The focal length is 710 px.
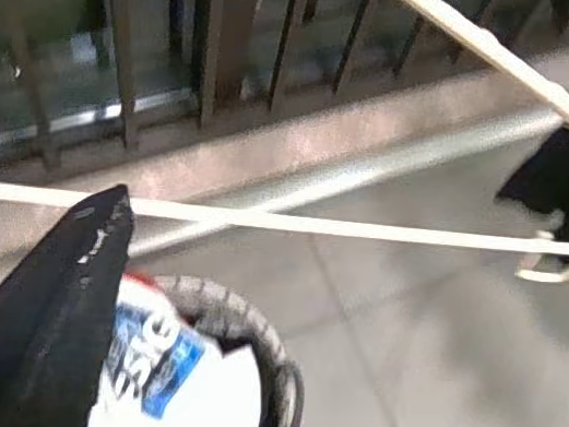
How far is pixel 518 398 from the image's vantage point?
1479 mm

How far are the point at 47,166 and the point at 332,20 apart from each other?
1.710 feet

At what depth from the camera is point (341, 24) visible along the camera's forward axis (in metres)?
1.19

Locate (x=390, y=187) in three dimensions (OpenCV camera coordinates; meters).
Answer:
(0.241, -0.059, 1.626)

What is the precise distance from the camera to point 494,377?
1.49 meters

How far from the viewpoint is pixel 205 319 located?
1195mm

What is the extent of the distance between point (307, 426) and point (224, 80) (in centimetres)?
68.3

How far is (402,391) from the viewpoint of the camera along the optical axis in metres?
1.44

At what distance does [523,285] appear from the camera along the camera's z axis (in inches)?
61.98

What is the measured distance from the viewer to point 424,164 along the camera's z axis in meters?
1.60

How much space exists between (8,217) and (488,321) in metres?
0.99

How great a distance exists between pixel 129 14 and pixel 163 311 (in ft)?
1.35

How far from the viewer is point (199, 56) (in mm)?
1125

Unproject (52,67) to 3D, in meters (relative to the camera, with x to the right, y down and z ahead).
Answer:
(-0.327, -0.206, 1.019)

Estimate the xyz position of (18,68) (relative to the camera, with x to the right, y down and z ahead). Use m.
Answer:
(-0.362, -0.197, 0.980)

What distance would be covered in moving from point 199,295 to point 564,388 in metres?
0.87

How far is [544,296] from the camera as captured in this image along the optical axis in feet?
5.16
